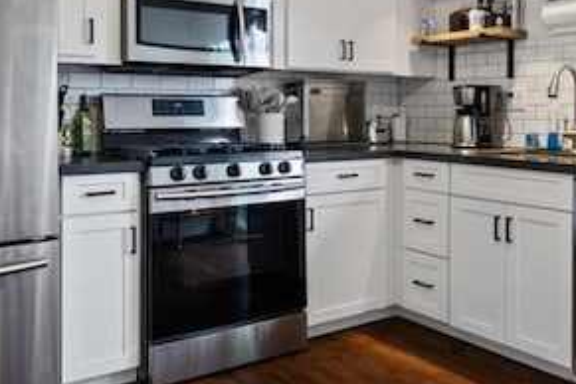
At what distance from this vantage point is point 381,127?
4324 mm

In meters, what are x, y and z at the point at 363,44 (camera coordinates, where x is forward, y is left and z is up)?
(3.83, -0.45, 0.89)

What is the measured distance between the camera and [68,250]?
2.63 meters

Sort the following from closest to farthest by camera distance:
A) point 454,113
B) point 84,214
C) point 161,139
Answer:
point 84,214 < point 161,139 < point 454,113

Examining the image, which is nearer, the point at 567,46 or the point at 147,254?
the point at 147,254

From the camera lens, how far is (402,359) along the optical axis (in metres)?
3.21

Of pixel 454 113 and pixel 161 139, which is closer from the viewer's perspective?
pixel 161 139

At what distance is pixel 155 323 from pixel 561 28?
2.54 metres

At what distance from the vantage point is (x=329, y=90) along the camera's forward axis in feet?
13.3

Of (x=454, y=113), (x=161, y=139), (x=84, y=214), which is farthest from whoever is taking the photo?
(x=454, y=113)

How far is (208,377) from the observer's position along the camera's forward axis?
9.84ft

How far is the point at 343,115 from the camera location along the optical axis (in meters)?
4.12

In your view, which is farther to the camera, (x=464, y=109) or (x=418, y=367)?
(x=464, y=109)

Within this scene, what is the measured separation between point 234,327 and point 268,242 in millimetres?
417

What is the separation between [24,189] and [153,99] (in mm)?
1198

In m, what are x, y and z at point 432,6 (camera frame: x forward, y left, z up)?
(4.14, -0.94, 1.22)

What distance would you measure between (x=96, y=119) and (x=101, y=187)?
67 centimetres

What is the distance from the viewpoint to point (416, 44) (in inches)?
159

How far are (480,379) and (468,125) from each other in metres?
1.42

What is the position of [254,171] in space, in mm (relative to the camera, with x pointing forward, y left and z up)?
(3030, 159, 105)

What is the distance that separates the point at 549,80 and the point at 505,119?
0.35 meters

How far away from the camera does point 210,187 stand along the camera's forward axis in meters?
2.90

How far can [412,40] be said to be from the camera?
3.99 metres
